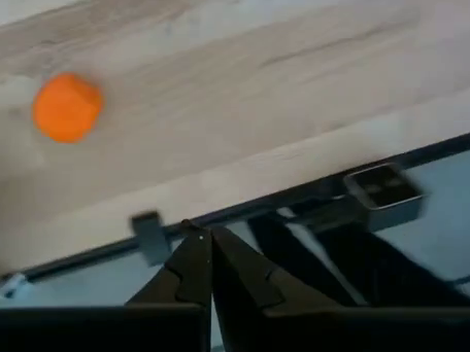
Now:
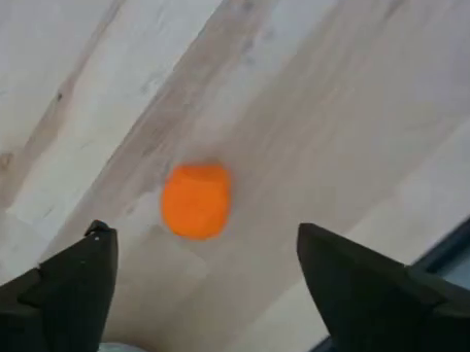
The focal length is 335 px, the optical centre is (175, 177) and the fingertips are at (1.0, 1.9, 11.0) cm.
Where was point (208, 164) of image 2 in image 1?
[91, 86]
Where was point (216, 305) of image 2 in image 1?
[36, 194]
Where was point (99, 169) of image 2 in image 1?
out of view
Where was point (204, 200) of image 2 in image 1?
[75, 112]
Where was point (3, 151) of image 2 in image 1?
out of view
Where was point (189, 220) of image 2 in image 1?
[54, 122]
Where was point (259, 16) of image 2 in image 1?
[196, 1]
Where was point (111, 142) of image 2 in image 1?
[15, 12]
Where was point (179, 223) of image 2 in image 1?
[45, 120]
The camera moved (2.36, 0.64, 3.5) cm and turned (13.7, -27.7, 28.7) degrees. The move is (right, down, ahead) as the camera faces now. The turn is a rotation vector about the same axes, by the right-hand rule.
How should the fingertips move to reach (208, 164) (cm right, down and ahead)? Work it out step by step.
Match in image 1: (91, 86)
Lens distortion: small
Without the rotation = (91, 86) rotated by (-13.7, 27.7, -28.7) degrees = (238, 177)
Shift in x = 238 - 208 = 30 px
Pixels from centre = 238 - 175 = 63 px
Depth = (focal length * move right - pixels from centre * move ahead) / shift = (335 * 2.36 - 63 * 3.5) / 30 = (790.6 - 220.5) / 30 = 570.1 / 30 = 19.0 cm
Right of the camera = (x - centre x) * depth / focal length = (208 - 175) * 19.0 / 335 = 1.9 cm
Down from the camera = (y - centre y) * depth / focal length = (164 - 177) * 19.0 / 335 = -0.7 cm
Offset = (right, down, depth) - fingertips = (1.9, -0.7, 19.0) - (1.0, 1.9, 11.0) = (0.9, -2.6, 8.0) cm
If I closed now, would that point be between the fingertips? no
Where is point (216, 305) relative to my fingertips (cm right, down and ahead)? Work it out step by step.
Match in image 1: (36, 194)
Lens distortion: small
Without the rotation = (36, 194) rotated by (-13.7, 27.7, -28.7) degrees = (242, 297)
Shift in x = 242 - 216 = 26 px
Pixels from centre = 242 - 175 = 67 px
Depth = (focal length * move right - pixels from centre * move ahead) / shift = (335 * 2.36 - 67 * 3.5) / 26 = (790.6 - 234.5) / 26 = 556.1 / 26 = 21.4 cm
Right of the camera = (x - centre x) * depth / focal length = (216 - 175) * 21.4 / 335 = 2.6 cm
Down from the camera = (y - centre y) * depth / focal length = (305 - 177) * 21.4 / 335 = 8.2 cm
Offset = (right, down, depth) - fingertips = (2.6, 8.2, 21.4) - (1.0, 1.9, 11.0) = (1.6, 6.3, 10.4) cm
If I closed now, would that point be between the fingertips? no
